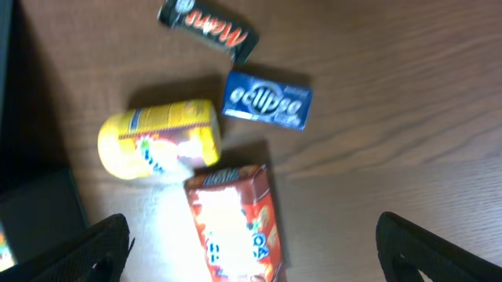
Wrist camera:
**Question:** The blue packet: how long? Roughly is fine.
**Answer:** 0.08 m

**Question:** Tell me if the blue packet is wider than 0.062 m.
**Answer:** no

**Question:** How far is the blue packet @ column 262, row 100 located from the dark candy bar @ column 230, row 35? Roughly is fine.
**Answer:** 0.06 m

**Question:** distance camera the blue packet
Roughly is fine.
**Answer:** 0.23 m

